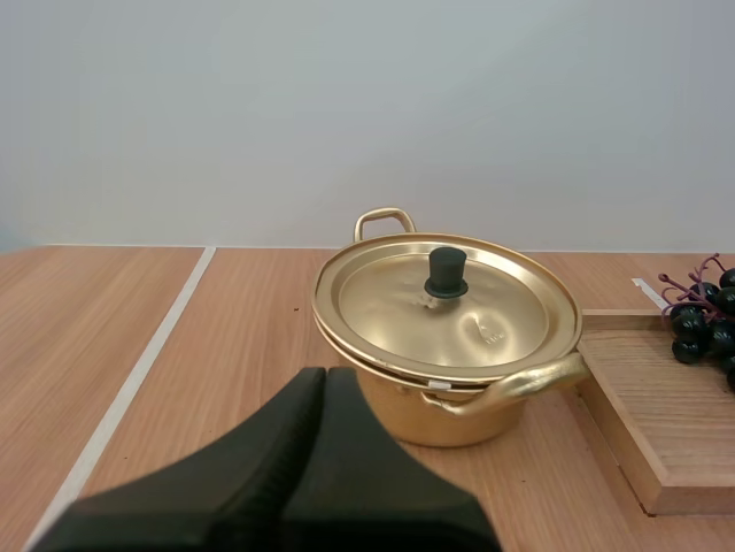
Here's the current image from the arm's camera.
<question>What is the longest dimension of the black knob located at (447, 271)?</question>
<answer>33 mm</answer>
<question>How wide is the black knob located at (447, 271), so I know how far to open the claw?</question>
<answer>21 mm</answer>
<question>Need depth of the pot located at (449, 345) from the camera.</question>
<answer>247 mm</answer>
<question>How far is the black knob located at (447, 271) from where the picture was taken?</question>
<answer>273 mm</answer>
